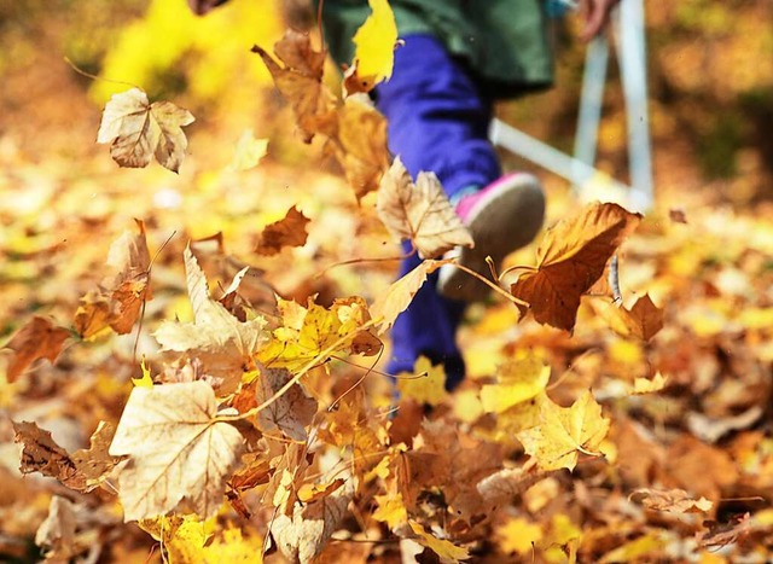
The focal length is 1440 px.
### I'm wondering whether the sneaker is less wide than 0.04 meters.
No.

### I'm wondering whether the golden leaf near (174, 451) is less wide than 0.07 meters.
No.

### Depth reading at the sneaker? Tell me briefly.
It's 1.78 meters away.

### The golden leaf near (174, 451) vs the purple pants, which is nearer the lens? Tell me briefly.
The golden leaf is the nearer one.

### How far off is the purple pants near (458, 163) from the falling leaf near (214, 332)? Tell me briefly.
approx 0.70 meters

